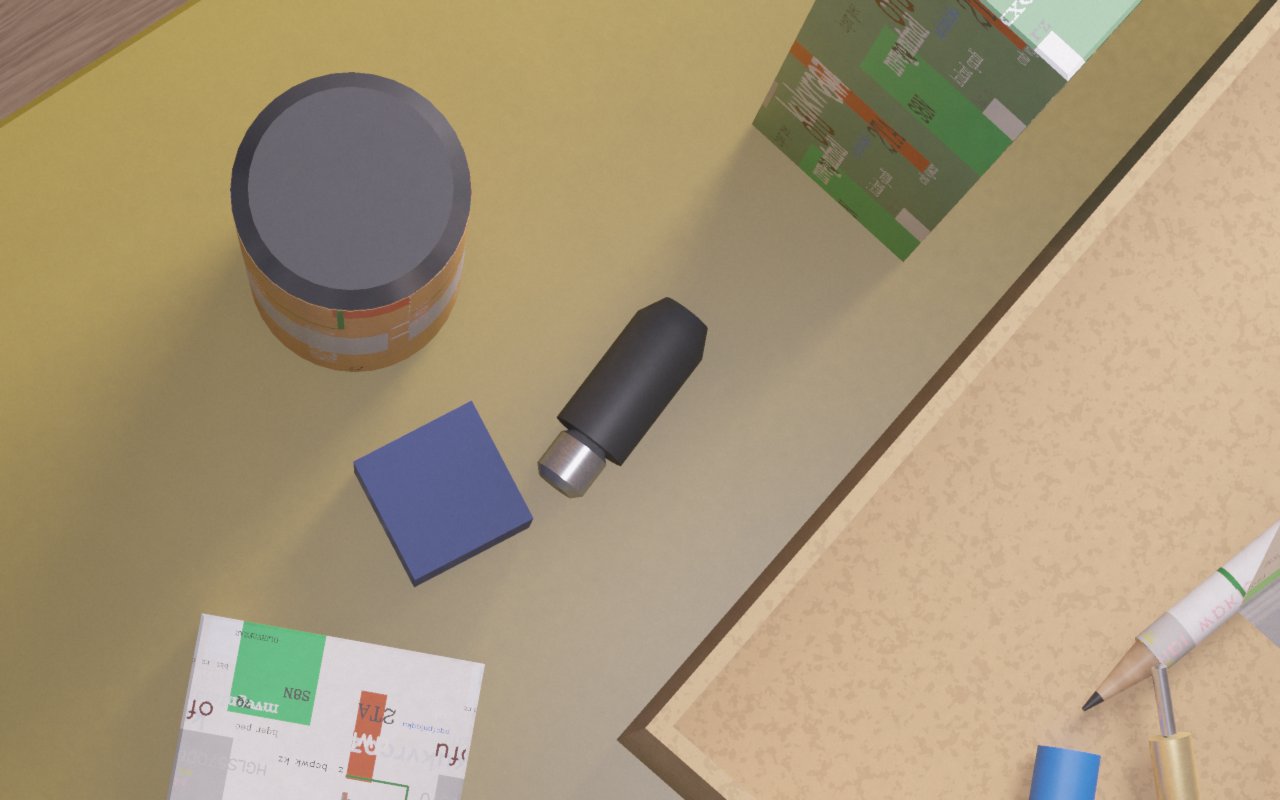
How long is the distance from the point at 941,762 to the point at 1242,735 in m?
0.076

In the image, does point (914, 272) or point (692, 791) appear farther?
point (914, 272)

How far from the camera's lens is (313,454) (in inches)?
41.78

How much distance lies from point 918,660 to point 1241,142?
6.12 inches

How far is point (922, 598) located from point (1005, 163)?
0.370ft

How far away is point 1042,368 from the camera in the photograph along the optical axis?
3.514 feet

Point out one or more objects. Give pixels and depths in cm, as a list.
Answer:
- can (352,219): 93.3 cm

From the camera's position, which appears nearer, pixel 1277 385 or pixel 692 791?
pixel 692 791

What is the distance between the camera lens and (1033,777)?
1.053 m

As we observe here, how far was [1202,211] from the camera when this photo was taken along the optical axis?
1.078 m

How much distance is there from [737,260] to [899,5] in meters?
0.215

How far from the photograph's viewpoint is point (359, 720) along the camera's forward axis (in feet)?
3.373

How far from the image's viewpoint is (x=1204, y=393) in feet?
3.520

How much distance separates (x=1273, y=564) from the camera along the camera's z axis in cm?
94.7

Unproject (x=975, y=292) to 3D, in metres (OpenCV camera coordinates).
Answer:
(0.085, -0.027, 1.075)

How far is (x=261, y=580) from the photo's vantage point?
3.469 ft

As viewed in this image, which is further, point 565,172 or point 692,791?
point 565,172

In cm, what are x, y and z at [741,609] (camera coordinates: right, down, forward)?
(2.3, 4.8, 98.5)
